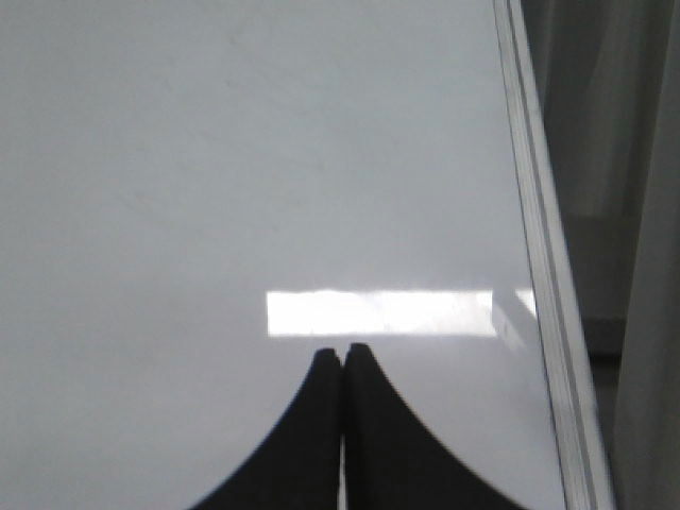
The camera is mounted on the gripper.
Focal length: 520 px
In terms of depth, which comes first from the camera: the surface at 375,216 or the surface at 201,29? Closer: the surface at 375,216
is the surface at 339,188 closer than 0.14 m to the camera no
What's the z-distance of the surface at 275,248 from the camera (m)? About 0.289 m from the camera.
